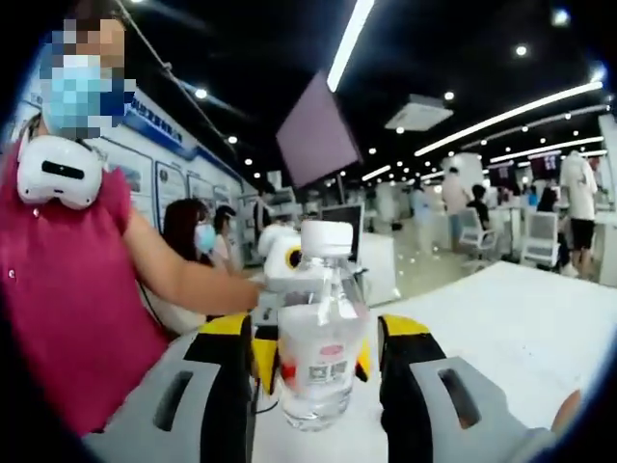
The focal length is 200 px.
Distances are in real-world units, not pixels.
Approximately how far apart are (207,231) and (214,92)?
2.357m

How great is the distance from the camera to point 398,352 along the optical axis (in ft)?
0.220

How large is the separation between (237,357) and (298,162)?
3.222 feet

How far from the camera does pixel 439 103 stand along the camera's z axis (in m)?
2.273

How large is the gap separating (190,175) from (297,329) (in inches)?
117.52

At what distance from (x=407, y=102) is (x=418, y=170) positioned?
107.14 inches

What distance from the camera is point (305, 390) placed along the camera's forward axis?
0.117m

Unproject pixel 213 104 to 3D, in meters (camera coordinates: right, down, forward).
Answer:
(-1.406, -1.741, 2.270)

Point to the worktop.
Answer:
(510, 319)

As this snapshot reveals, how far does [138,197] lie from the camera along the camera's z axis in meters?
1.280

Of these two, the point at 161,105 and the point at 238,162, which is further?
the point at 238,162

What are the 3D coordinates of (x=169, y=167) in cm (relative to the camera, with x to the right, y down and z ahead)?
(-164.6, -69.0, 185.2)

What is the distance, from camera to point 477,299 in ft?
1.709

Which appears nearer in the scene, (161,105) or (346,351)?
(346,351)

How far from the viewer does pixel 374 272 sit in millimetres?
2082

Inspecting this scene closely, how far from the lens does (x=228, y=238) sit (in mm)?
1677

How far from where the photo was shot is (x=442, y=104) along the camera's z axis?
2276mm

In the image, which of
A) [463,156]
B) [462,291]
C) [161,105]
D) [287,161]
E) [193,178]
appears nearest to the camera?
[462,291]
